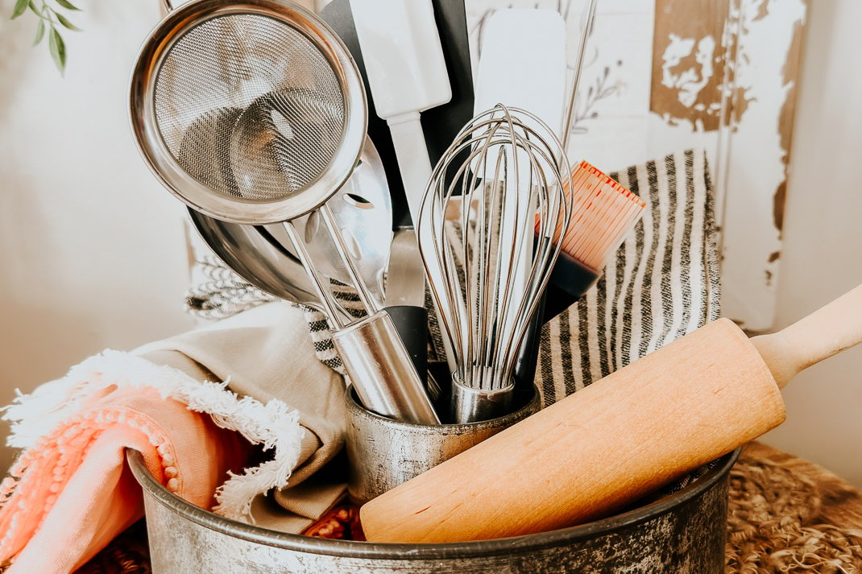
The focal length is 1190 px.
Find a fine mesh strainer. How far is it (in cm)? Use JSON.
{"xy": [268, 146], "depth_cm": 56.8}
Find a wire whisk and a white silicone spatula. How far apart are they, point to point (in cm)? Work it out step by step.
Wire whisk: at (493, 247), depth ≈ 57.2 cm
White silicone spatula: at (395, 40), depth ≈ 59.8 cm
Gap across the image ≈ 11.6 cm
Depth gap = 59.8 - 57.2 = 2.6 cm
Distance = √(gap across the image² + depth gap²) = √(11.6² + 2.6²) = 11.9 cm
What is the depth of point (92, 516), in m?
0.59
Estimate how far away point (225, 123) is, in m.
0.56
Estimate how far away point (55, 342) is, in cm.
89.3
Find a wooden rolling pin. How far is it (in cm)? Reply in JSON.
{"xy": [639, 422], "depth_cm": 53.0}
